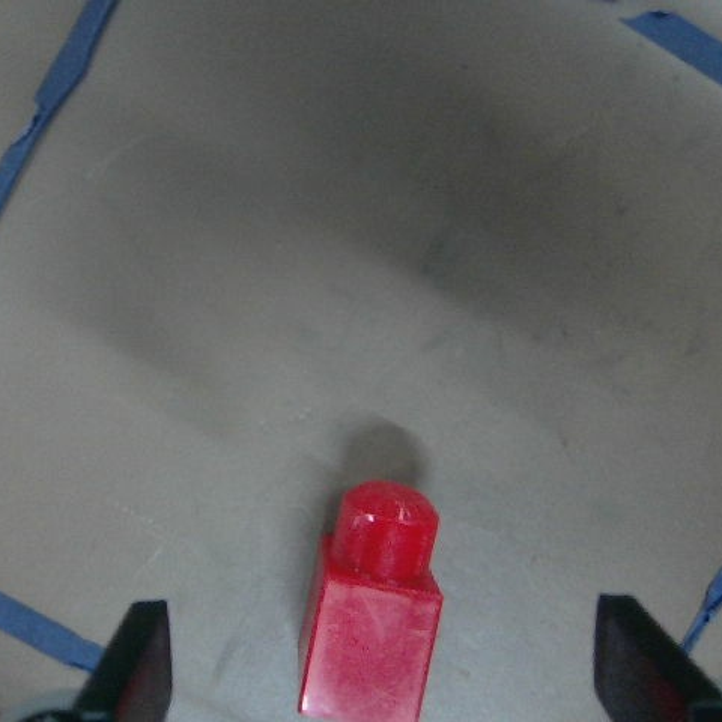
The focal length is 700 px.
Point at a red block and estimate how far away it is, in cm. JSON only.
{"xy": [369, 635], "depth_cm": 17.4}
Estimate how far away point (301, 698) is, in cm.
17.6
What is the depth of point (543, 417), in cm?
20.4
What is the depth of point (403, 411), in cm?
20.2
